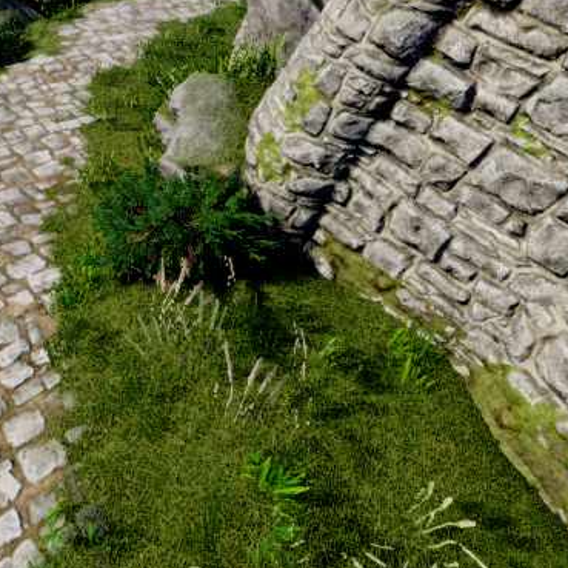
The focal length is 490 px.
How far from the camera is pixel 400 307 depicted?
20.3 feet

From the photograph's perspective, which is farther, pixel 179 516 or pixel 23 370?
pixel 23 370

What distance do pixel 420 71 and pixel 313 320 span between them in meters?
2.95

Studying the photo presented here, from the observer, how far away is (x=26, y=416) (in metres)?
4.40

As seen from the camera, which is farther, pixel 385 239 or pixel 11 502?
pixel 385 239

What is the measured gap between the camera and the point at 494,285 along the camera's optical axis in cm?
551

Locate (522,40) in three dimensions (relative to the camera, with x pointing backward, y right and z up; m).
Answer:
(-4.37, 2.13, 2.21)

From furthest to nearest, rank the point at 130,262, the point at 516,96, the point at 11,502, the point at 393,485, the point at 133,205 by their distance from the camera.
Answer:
the point at 133,205, the point at 130,262, the point at 393,485, the point at 516,96, the point at 11,502

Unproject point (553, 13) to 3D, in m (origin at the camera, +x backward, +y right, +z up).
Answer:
(-4.16, 2.30, 2.34)

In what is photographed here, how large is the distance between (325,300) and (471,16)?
11.3 ft

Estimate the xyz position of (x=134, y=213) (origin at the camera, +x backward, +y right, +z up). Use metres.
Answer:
(-5.87, -1.86, 0.89)

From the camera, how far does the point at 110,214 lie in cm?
570

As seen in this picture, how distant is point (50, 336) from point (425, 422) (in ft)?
12.9

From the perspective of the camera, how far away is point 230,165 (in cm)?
639

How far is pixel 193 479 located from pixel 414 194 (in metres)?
3.64

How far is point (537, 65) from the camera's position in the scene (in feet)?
14.5

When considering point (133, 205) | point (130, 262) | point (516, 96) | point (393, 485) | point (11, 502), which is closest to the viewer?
point (11, 502)

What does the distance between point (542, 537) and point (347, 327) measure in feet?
8.23

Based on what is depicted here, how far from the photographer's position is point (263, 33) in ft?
25.0

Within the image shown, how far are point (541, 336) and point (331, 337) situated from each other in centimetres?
205

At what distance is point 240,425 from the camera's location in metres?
4.92

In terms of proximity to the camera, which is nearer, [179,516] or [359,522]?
[179,516]

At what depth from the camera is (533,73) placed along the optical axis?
445cm
